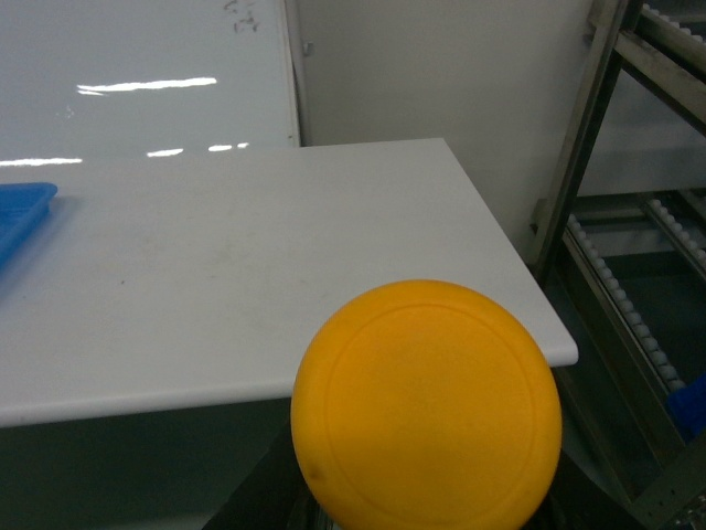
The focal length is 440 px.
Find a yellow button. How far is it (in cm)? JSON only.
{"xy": [426, 404], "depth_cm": 6.5}
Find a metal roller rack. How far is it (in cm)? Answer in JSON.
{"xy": [646, 199], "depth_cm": 134.0}
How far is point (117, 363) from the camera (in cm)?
41.6
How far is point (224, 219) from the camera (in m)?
0.600
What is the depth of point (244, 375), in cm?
40.2
